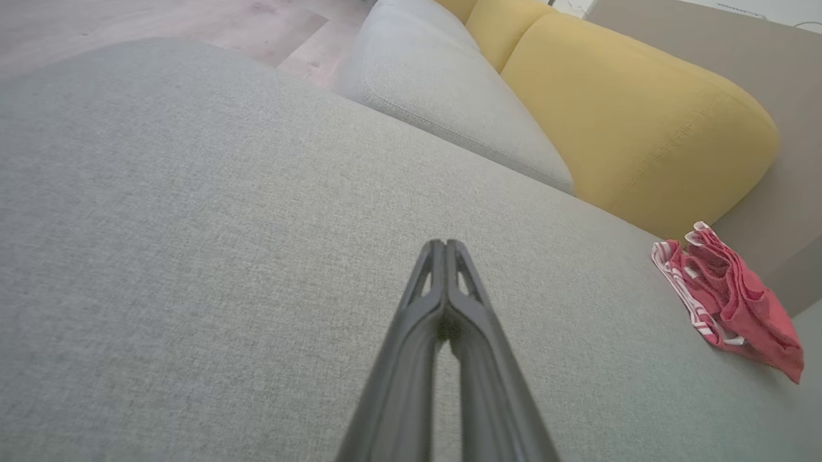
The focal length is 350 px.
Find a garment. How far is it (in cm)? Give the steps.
Pixel: (739, 316)
Opposite edges: (702, 334), (761, 281)
Size in the image = √((761 - 702)² + (334 - 281)²) = 79 px
Actual size ≈ 9.4 cm
Depth = focal length × actual size / size in the image = 350 × 9.4 / 79 = 41.6 cm
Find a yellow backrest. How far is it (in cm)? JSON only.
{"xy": [662, 135], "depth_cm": 72.5}
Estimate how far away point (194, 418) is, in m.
0.149
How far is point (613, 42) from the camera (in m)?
1.016
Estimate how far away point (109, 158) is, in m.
0.214
